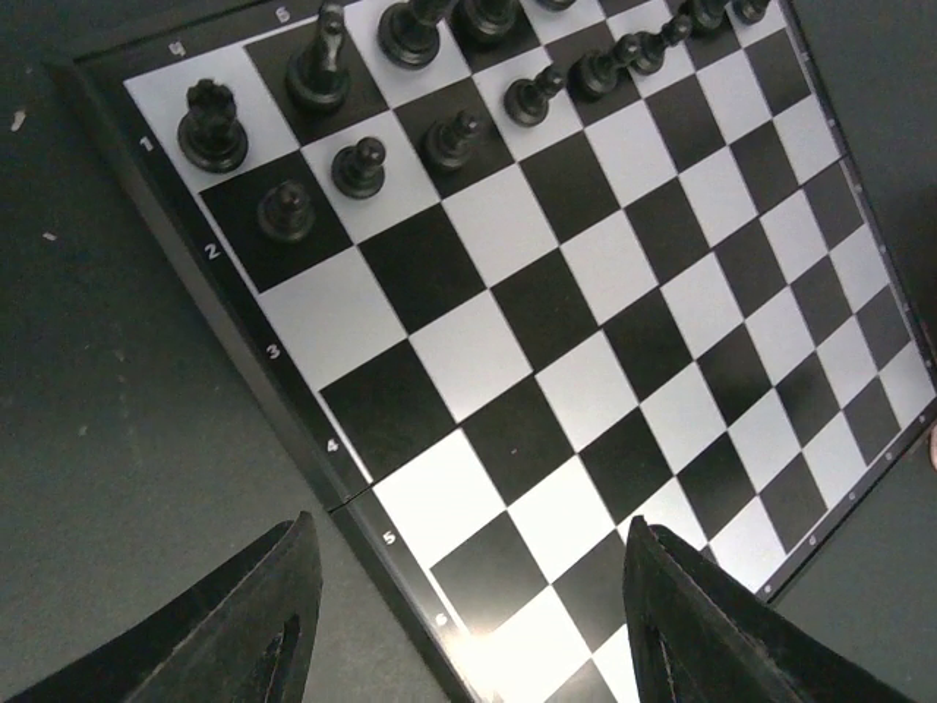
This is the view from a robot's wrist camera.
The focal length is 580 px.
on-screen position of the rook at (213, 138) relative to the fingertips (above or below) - Above.
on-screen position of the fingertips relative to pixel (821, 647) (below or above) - Above.
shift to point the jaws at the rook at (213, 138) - Left: 2.7 inches; up: 2.3 inches.
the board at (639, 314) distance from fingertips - 5.5 inches.
